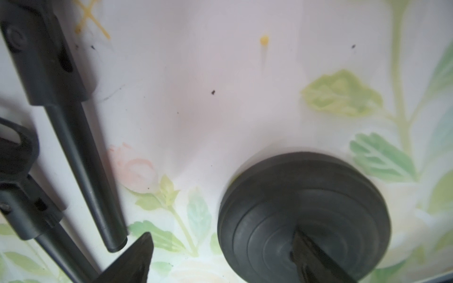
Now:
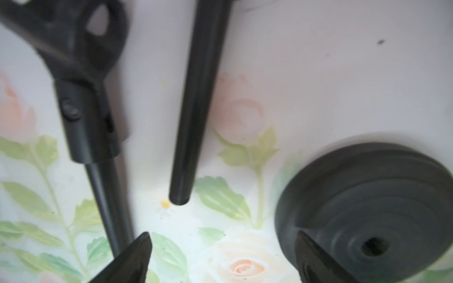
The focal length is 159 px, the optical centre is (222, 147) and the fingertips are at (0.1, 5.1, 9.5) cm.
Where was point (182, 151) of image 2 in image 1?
[96, 210]
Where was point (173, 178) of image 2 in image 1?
[100, 233]
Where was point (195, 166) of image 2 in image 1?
[122, 216]
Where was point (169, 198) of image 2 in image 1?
[106, 248]
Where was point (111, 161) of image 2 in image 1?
[56, 228]
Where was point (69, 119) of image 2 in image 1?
[6, 213]
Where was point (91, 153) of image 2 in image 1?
[36, 228]
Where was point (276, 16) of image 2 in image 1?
[126, 97]
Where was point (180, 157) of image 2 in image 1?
[97, 215]
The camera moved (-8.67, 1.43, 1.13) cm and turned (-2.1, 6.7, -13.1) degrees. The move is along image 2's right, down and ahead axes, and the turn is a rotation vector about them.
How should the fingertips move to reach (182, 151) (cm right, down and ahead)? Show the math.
Match in image 1: (96, 210)
Lens distortion: small
Without the rotation = (96, 210) rotated by (2.1, -6.7, 13.1) degrees = (52, 175)
Disparity in x = 52 − 182 = -130 px
Pixels from centre = 52 − 222 = -170 px
Depth = (focal length × move right − pixels from centre × move ahead) ÷ disparity = (159 × (-8.67) − (-170) × 1.13) ÷ (-130) = (-1378.53 − (-192.1)) ÷ (-130) = -1186.43 ÷ (-130) = 9.1 cm
Right of the camera = (x − centre x) × depth ÷ focal length = (182 − 222) × 9.1 ÷ 159 = -2.3 cm
Down from the camera = (y − centre y) × depth ÷ focal length = (151 − 147) × 9.1 ÷ 159 = 0.2 cm
Offset = (right, down, depth) − fingertips = (-2.3, 0.2, 9.1) − (0.1, 5.1, 9.5) = (-2.4, -4.9, -0.4) cm
Is that point where the fingertips would close? no
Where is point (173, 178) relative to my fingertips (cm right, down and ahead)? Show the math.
Match in image 1: (100, 233)
Lens distortion: small
Without the rotation = (100, 233) rotated by (2.1, -6.7, 13.1) degrees = (52, 200)
Disparity in x = 52 − 173 = -121 px
Pixels from centre = 52 − 222 = -170 px
Depth = (focal length × move right − pixels from centre × move ahead) ÷ disparity = (159 × (-8.67) − (-170) × 1.13) ÷ (-121) = (-1378.53 − (-192.1)) ÷ (-121) = -1186.43 ÷ (-121) = 9.8 cm
Right of the camera = (x − centre x) × depth ÷ focal length = (173 − 222) × 9.8 ÷ 159 = -3.0 cm
Down from the camera = (y − centre y) × depth ÷ focal length = (178 − 147) × 9.8 ÷ 159 = 1.9 cm
Offset = (right, down, depth) − fingertips = (-3.0, 1.9, 9.8) − (0.1, 5.1, 9.5) = (-3.1, -3.2, 0.3) cm
Is that point where the fingertips would close? no
